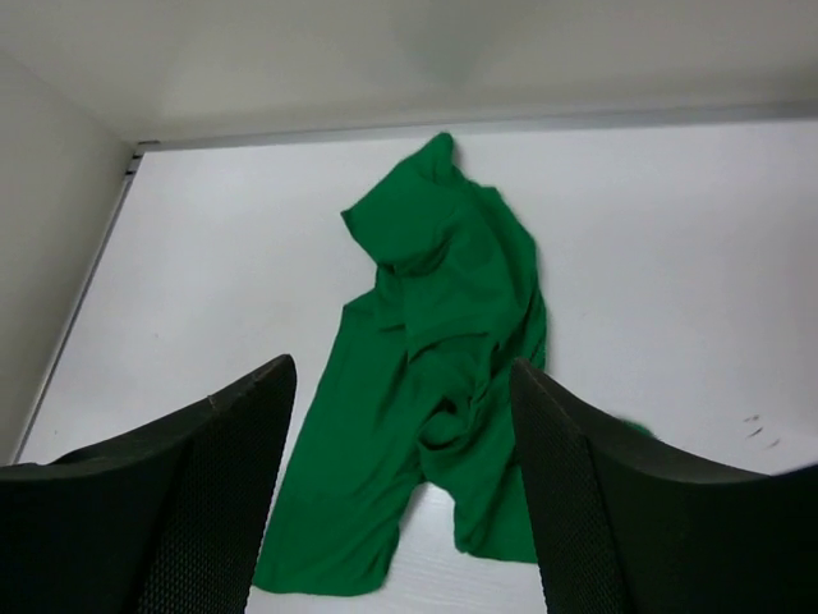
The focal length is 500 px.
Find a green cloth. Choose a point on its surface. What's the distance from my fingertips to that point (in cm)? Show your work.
Where the fingertips would meet: pixel (400, 367), depth: about 14.9 cm
Green cloth: pixel (410, 409), depth: about 47.5 cm
Ahead = object depth - fingertip depth = 47.5 - 14.9 = 32.6 cm
Right of the fingertips: about -0.3 cm
Down from the fingertips: about 8.2 cm
Total distance = sqrt(ahead^2 + right^2 + down^2) = sqrt(32.6^2 + (-0.3)^2 + 8.2^2) = 33.6 cm
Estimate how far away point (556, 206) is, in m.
0.523
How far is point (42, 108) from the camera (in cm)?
69.2
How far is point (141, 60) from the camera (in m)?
0.610
